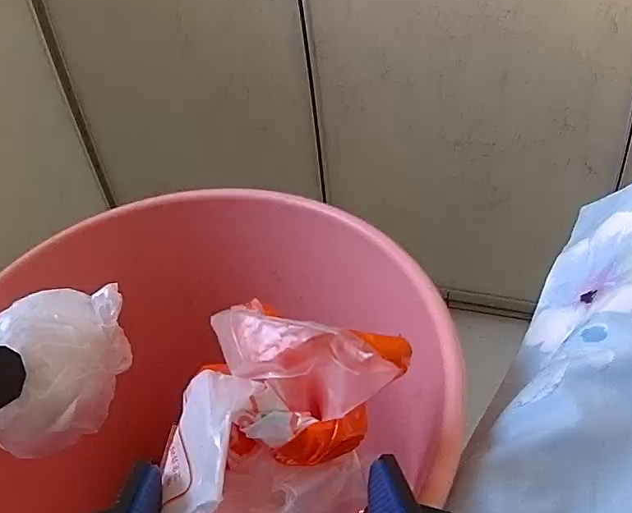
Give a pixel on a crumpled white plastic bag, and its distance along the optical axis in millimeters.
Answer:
[53,373], 152 millimeters

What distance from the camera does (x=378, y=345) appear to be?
4.78 inches

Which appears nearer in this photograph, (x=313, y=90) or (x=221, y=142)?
(x=313, y=90)

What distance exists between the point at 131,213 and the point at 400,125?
0.44 metres

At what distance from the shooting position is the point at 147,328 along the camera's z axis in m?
0.27

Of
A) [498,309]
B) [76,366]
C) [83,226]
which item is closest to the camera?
[76,366]

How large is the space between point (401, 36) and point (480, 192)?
22.8 centimetres

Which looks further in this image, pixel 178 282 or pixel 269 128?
pixel 269 128

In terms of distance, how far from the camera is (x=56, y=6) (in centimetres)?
59.3

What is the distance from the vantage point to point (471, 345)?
28.77 inches

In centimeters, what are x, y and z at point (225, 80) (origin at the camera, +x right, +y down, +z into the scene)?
(-11.3, -23.4, 63.3)

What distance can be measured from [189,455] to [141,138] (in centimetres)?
70.2

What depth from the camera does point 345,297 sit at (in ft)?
0.75

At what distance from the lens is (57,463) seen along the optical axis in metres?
0.24

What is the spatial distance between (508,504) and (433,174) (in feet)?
1.85

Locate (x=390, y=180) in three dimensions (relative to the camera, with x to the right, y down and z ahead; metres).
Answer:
(0.101, -0.103, 0.674)

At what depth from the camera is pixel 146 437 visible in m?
0.30

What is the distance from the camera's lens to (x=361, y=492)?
0.12 metres
